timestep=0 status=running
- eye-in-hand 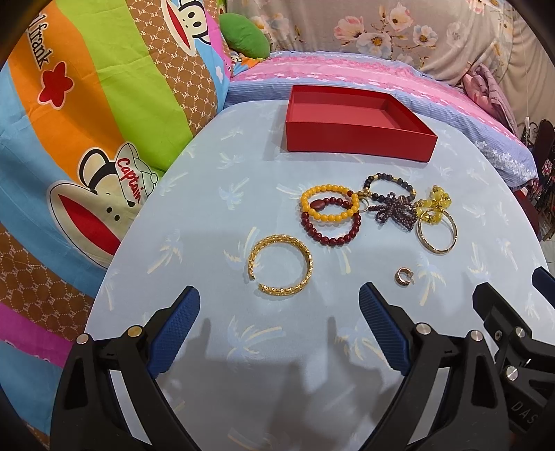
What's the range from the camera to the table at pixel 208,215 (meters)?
0.234
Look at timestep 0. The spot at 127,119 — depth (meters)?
0.241
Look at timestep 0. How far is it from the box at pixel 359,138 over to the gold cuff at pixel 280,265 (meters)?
0.212
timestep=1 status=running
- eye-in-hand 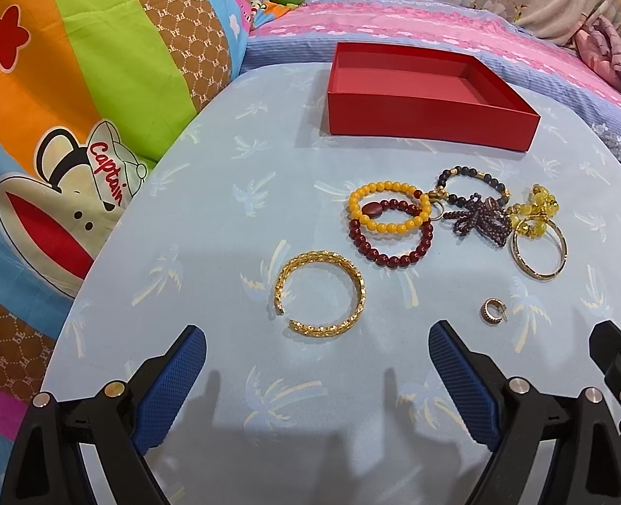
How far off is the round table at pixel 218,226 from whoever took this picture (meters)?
0.231
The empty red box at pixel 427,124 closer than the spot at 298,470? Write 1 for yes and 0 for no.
0
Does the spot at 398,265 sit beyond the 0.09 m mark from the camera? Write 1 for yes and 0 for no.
1
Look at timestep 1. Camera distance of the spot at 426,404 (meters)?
0.140
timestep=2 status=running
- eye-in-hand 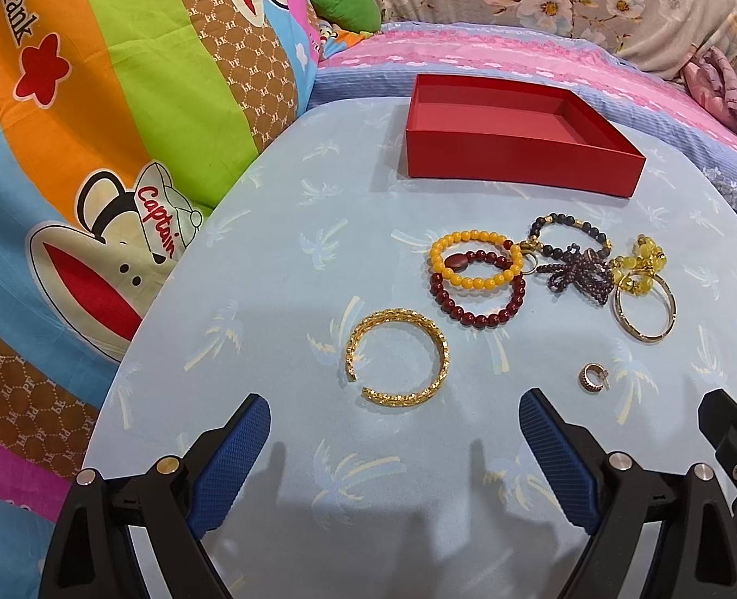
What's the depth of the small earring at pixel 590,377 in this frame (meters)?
0.158
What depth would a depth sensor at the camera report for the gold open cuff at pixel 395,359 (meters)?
0.184
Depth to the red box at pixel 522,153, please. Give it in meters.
0.253
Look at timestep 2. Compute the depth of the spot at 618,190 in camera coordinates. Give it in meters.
0.253
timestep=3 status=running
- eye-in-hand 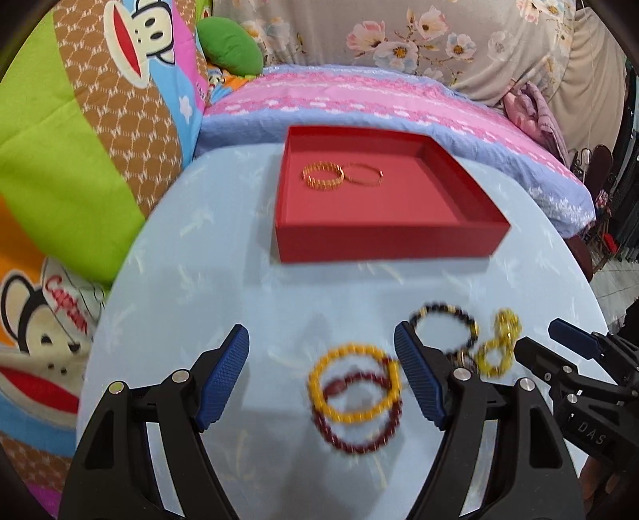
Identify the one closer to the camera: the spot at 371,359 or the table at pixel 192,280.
spot at 371,359
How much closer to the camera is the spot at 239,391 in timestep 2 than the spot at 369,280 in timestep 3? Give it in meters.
0.037
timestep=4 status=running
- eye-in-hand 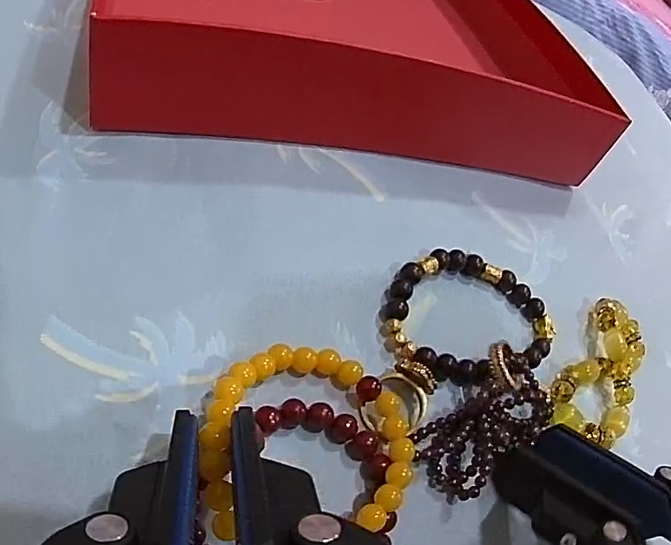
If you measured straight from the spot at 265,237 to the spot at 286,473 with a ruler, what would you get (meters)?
0.096
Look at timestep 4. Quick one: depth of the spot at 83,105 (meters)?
0.182
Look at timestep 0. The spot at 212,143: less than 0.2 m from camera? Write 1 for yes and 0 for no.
0
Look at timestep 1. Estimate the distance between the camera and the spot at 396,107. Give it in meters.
0.261
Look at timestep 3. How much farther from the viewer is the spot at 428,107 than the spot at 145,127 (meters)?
0.341
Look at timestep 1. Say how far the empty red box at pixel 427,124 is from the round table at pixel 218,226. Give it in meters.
0.226
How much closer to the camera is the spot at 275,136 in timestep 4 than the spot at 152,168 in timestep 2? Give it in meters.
0.073
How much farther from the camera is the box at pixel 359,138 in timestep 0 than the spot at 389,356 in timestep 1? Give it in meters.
0.111
